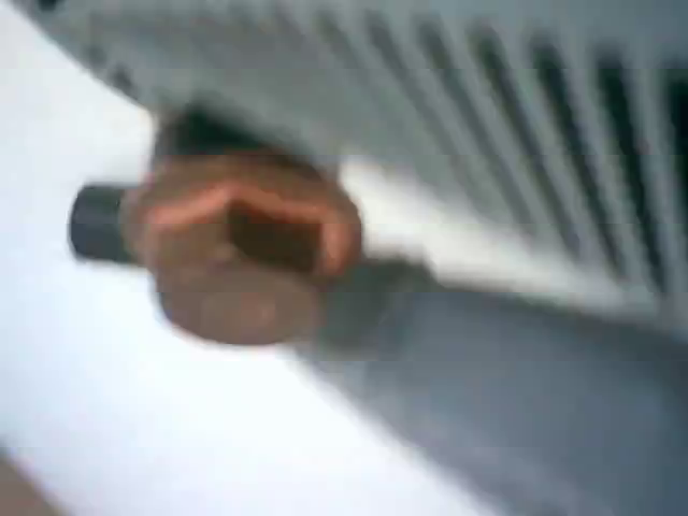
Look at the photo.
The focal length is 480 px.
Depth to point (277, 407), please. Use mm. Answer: Approx. 200 mm.
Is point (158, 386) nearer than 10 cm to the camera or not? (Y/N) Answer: N.
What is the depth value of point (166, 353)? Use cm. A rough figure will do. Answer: Approx. 20 cm.
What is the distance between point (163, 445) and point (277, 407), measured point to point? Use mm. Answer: Approx. 44 mm.
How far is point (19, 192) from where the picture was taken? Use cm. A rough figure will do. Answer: Approx. 24 cm.
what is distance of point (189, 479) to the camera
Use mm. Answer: Approx. 176 mm.
